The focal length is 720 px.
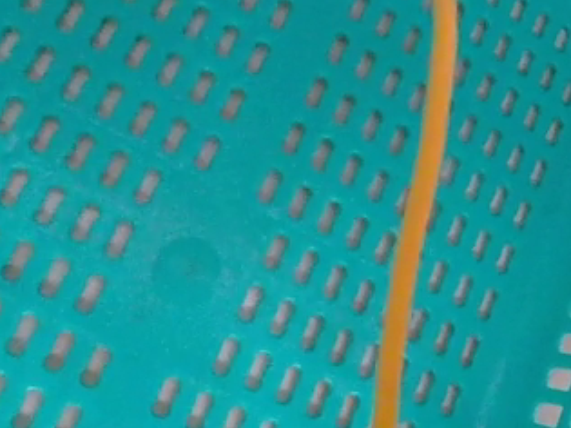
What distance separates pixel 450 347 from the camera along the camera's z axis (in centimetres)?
19.6

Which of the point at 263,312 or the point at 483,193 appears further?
the point at 483,193

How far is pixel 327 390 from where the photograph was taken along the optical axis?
0.187 m

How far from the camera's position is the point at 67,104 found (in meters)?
0.185

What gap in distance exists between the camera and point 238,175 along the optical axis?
192 mm

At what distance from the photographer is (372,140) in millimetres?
202

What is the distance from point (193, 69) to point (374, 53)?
0.051 meters

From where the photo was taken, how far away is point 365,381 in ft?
0.620

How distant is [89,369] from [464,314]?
0.101 m

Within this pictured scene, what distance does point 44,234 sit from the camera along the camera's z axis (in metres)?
0.179

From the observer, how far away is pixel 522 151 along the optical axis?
8.43 inches

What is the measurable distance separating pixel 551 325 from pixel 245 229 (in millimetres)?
92

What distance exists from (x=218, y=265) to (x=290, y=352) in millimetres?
29

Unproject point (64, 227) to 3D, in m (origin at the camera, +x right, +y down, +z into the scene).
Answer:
(-0.053, 0.004, 0.180)

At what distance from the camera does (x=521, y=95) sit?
21.7cm

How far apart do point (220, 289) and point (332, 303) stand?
0.030 m

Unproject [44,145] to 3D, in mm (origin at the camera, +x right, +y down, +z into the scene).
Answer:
(-58, -16, 185)

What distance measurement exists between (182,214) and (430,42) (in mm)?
89

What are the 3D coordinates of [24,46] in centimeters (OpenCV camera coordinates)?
(-6.2, -4.0, 18.5)

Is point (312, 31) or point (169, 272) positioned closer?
point (169, 272)

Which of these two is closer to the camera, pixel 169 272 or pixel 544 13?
pixel 169 272
